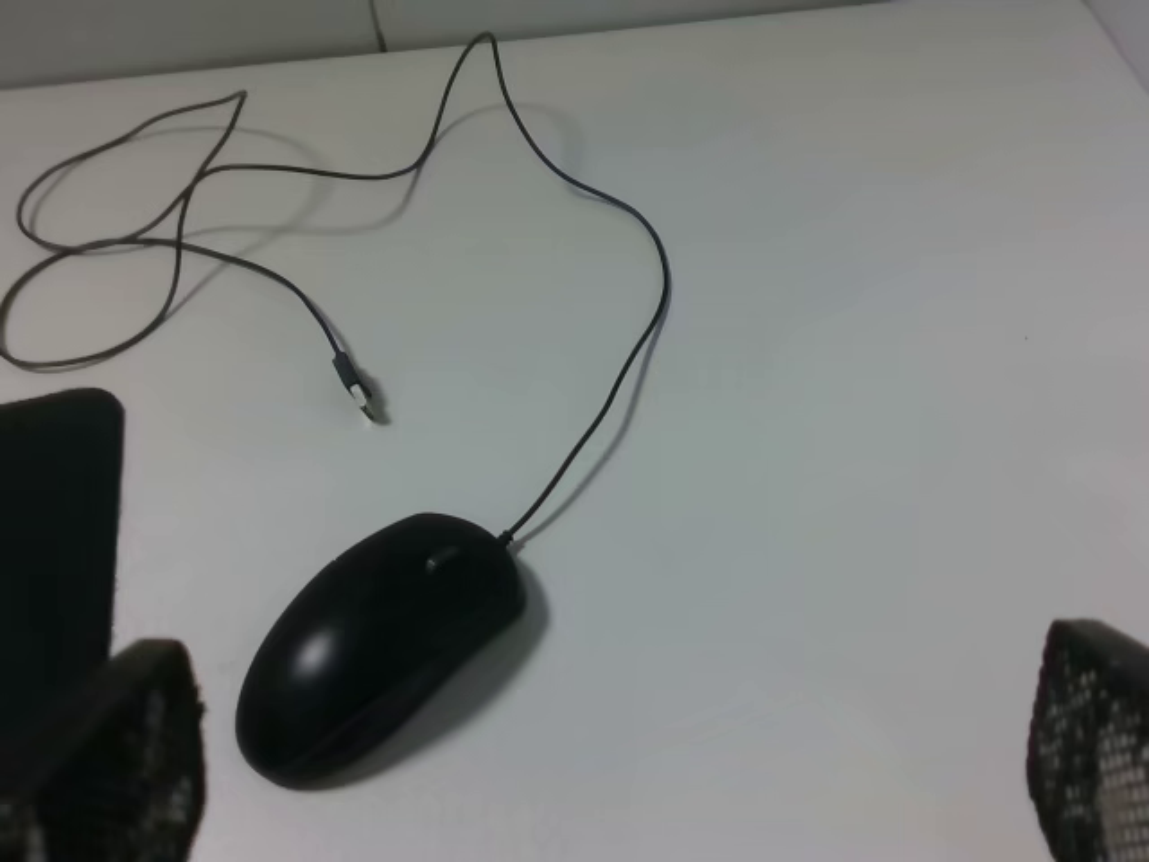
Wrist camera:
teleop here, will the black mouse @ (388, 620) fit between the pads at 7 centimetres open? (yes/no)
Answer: Yes
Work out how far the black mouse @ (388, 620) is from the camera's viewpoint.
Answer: 37.2 centimetres
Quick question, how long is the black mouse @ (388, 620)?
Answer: 11.1 centimetres
